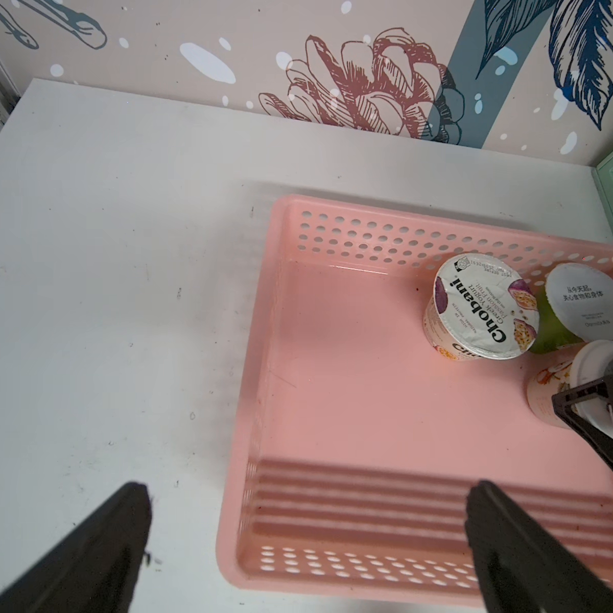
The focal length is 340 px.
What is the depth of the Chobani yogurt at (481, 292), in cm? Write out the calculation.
Actual size ≈ 9.2 cm
Opposite edges: (481, 254), (481, 356)
Size in pixels = 356 − 254 = 102 px
Distance = focal length × actual size / size in pixels = 340 × 9.2 / 102 = 30.7 cm
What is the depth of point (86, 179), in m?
0.378
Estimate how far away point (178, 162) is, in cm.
40.2
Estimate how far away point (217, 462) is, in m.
0.280
